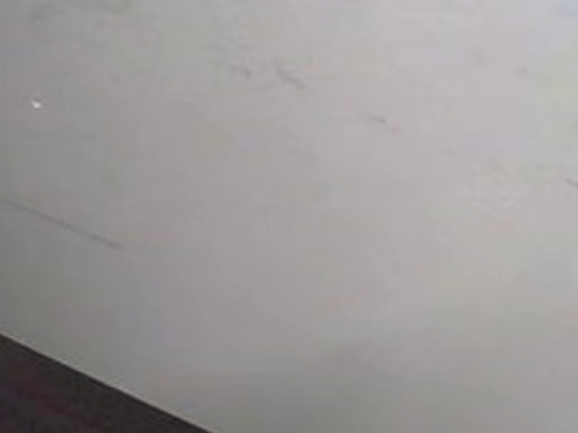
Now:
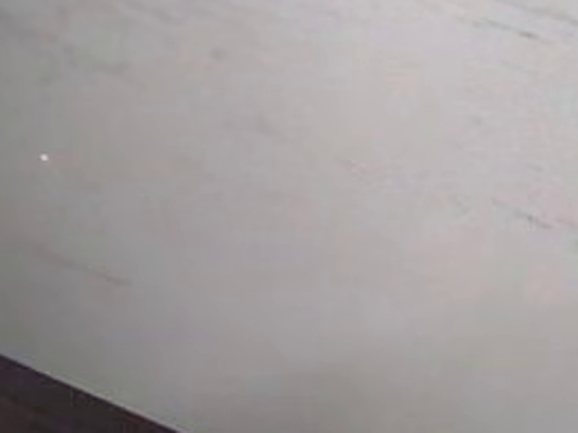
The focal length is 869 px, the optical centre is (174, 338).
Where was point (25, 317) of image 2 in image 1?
[11, 282]
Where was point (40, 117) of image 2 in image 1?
[33, 59]
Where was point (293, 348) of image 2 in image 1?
[305, 324]
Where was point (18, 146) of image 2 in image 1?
[7, 90]
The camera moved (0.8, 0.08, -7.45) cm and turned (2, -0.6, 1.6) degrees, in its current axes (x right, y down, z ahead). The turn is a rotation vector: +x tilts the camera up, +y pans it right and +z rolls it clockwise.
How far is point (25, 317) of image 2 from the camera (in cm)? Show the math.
Match in image 1: (11, 282)
Lens distortion: small
Without the rotation = (11, 282) rotated by (-2, 0.6, -1.6) degrees = (20, 317)
Shift in x = 20 - 25 = -5 px, too small to triangulate
Estimated depth ≈ 86.7 cm
